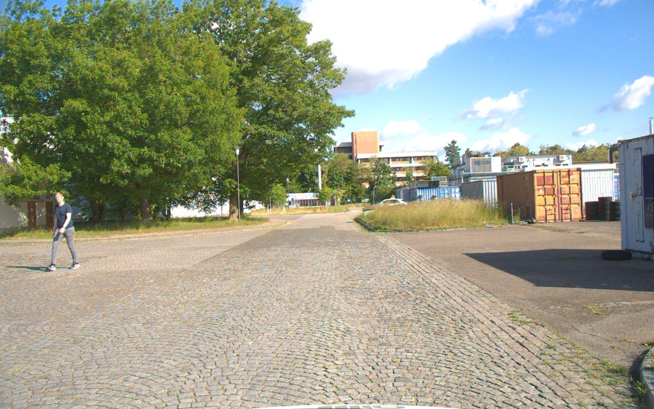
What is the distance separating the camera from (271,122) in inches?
1857

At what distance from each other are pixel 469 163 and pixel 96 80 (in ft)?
141

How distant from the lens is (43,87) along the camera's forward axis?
26.7 m

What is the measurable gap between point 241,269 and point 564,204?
65.9ft

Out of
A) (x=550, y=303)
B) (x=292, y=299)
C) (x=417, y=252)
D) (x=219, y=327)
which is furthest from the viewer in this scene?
(x=417, y=252)

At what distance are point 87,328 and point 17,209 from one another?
30.1 m

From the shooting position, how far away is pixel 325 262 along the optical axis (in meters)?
14.2

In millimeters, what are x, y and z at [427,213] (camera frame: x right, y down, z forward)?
(4889, 579, 28241)

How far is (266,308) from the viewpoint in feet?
26.5

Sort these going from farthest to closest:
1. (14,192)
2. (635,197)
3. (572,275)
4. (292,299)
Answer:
1. (14,192)
2. (635,197)
3. (572,275)
4. (292,299)

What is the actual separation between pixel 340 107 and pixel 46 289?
118 feet

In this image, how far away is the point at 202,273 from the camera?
12.5 m

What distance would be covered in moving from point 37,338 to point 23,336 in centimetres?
23

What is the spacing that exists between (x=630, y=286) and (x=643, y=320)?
2.27 metres

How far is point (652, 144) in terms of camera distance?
38.3ft

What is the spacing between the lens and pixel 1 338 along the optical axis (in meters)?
6.59

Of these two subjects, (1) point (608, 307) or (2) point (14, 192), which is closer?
(1) point (608, 307)

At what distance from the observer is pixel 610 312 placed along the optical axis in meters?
7.12

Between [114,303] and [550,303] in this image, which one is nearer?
[550,303]

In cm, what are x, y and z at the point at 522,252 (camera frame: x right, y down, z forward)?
(516, 131, 1490)

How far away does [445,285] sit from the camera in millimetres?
10014

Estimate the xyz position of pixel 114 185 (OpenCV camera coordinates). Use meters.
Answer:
(-12.62, -0.89, 31.93)

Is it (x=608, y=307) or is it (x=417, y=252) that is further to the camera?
(x=417, y=252)
